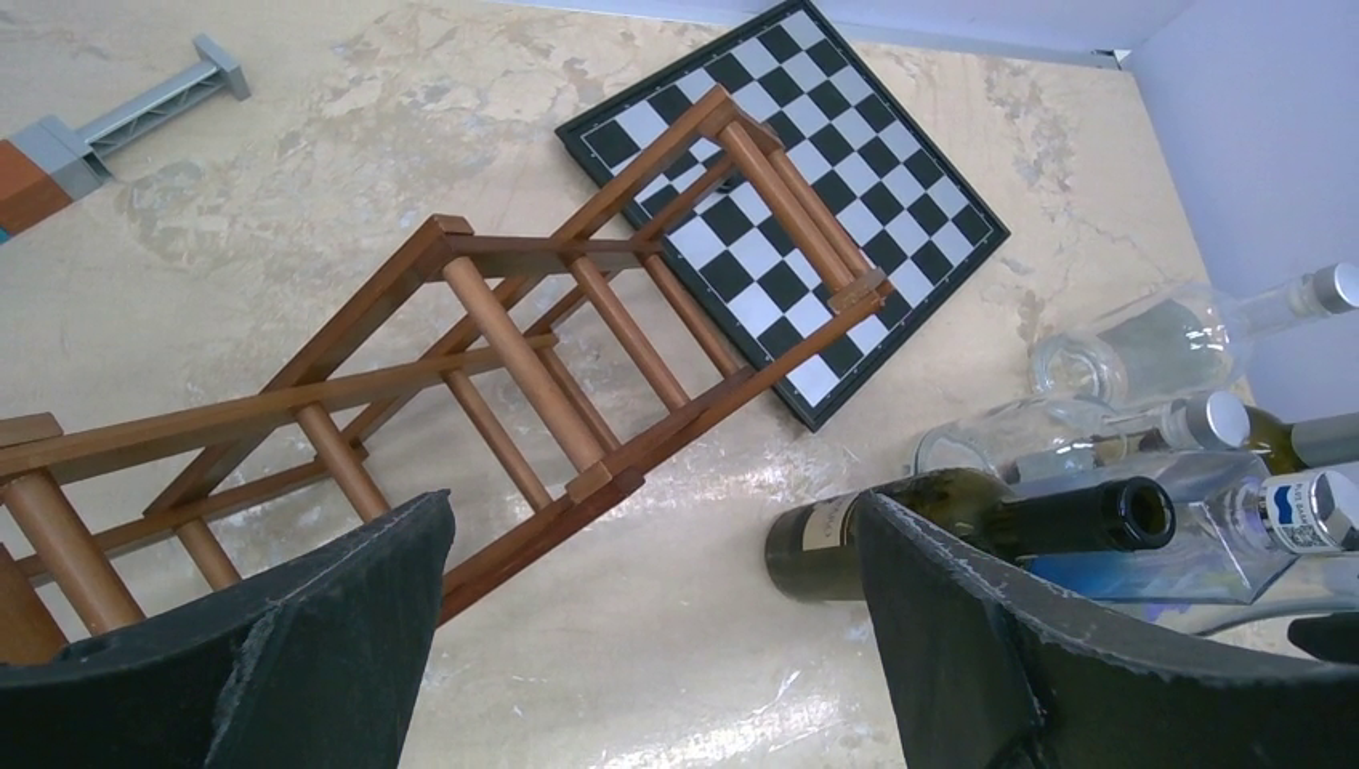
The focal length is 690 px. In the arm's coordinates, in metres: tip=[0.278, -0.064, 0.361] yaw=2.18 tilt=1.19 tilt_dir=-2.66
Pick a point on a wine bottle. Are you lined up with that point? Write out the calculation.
Wine bottle: pixel (1111, 516)
Spot straight below the gripper: (517, 584)
Error right in the image ~ 0.205 m
Error up in the image ~ 0.016 m
Image right, in the arm's axes = (cos(yaw), sin(yaw)) = (cos(2.18), sin(2.18)) = (-0.572, 0.820)
Image up, in the arm's axes = (-sin(yaw), cos(yaw)) = (-0.820, -0.572)
Move = error right * image right + error up * image up = 0.205 * (-0.572, 0.820) + 0.016 * (-0.820, -0.572) = (-0.130, 0.159) m
Target = tip + move = (0.278, -0.064) + (-0.130, 0.159) = (0.148, 0.095) m
Distance to move = sqrt((-0.130)**2 + 0.159**2) = 0.205 m
Lined up (within 0.02 m)? 0.205 >= 0.02, so no
